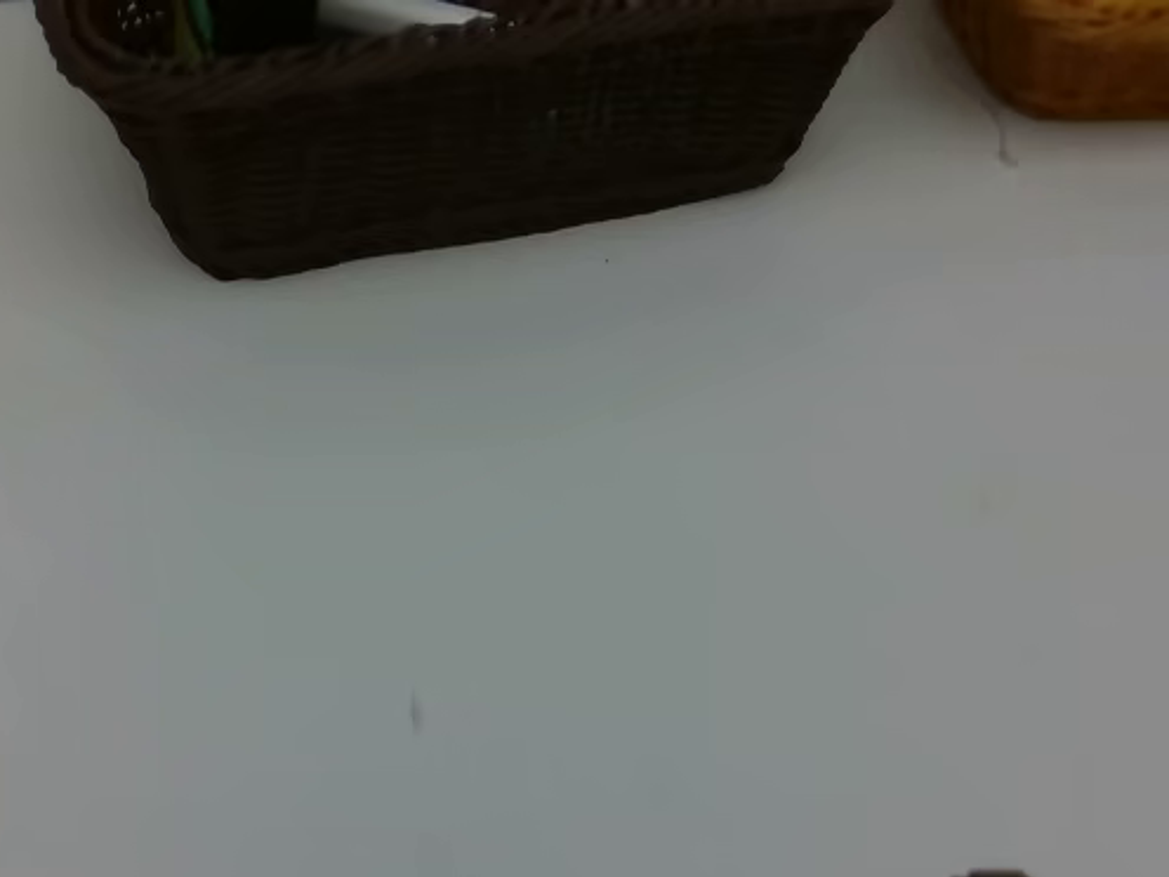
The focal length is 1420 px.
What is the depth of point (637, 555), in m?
0.457
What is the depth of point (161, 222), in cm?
54.8
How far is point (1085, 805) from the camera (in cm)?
40.4
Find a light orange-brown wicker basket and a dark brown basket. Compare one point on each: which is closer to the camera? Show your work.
Light orange-brown wicker basket: pixel (1057, 57), depth ≈ 55.3 cm
Dark brown basket: pixel (547, 116), depth ≈ 48.9 cm
Comparison: 48.9 < 55.3
Answer: dark brown basket
